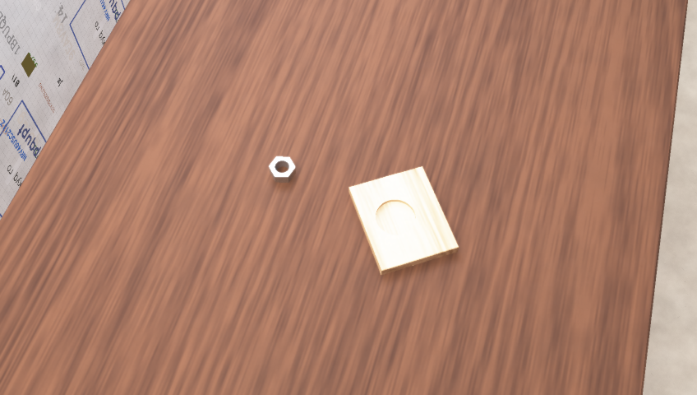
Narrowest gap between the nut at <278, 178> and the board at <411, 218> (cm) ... 4.8
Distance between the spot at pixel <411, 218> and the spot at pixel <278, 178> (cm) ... 11.6
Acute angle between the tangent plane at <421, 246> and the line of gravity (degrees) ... 90
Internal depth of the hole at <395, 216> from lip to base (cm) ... 0.3
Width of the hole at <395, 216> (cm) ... 3.3
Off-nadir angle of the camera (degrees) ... 30
